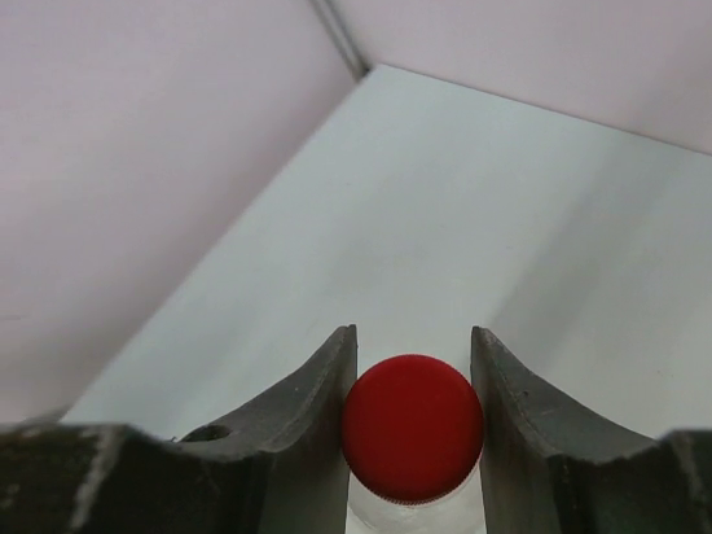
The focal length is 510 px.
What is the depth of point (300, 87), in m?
0.797
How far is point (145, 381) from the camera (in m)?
0.658
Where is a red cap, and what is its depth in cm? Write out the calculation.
Position in the image: (412, 415)
Opposite edges: (412, 355), (412, 502)
Size in pixels = 502 − 355 = 147 px
Physical size ≈ 3.0 cm
Depth = focal length × physical size / size in pixels = 510 × 3.0 / 147 = 10.4 cm
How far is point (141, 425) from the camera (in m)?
0.624
